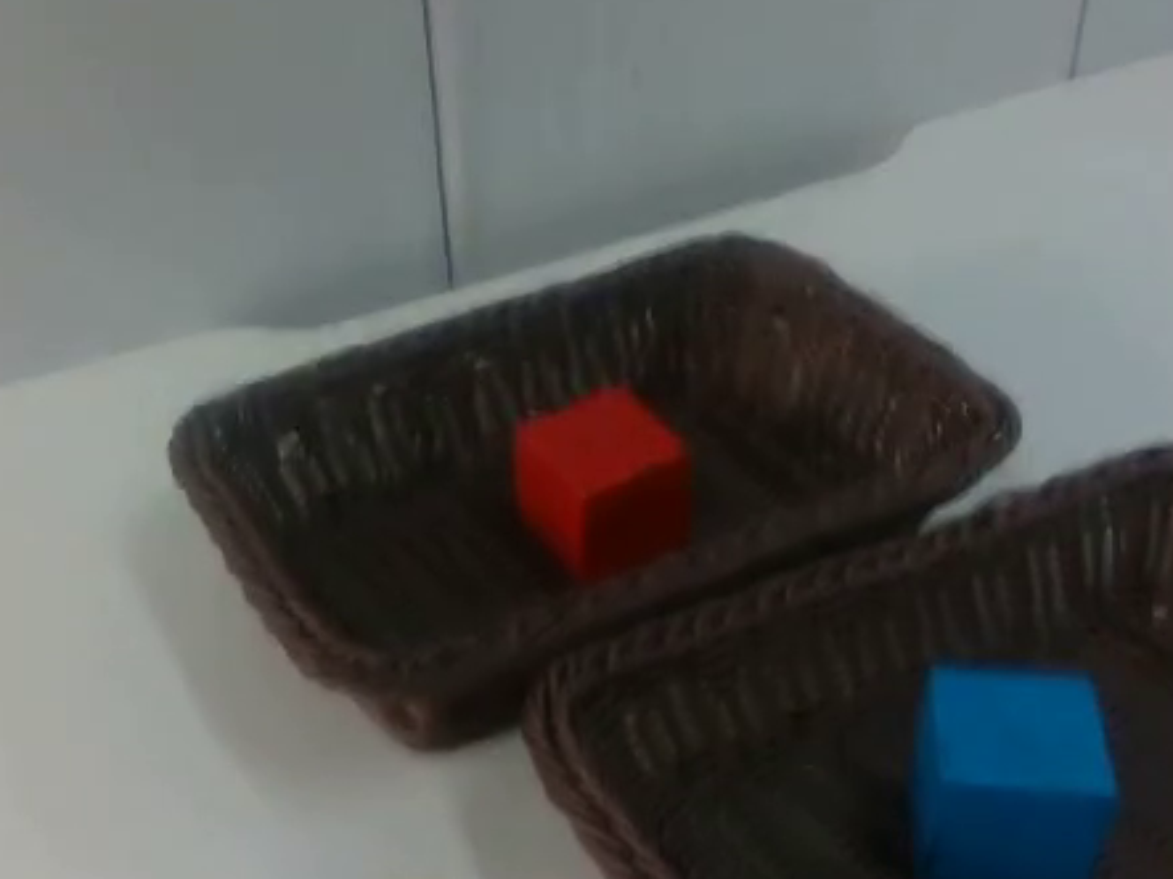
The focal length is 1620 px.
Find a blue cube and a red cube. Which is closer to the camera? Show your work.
Blue cube: at (1015, 790), depth ≈ 47.8 cm
Red cube: at (597, 467), depth ≈ 60.1 cm
Depths: 47.8 < 60.1
Answer: blue cube
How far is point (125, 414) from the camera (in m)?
0.770
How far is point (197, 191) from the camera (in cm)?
77.6
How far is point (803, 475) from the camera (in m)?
0.676
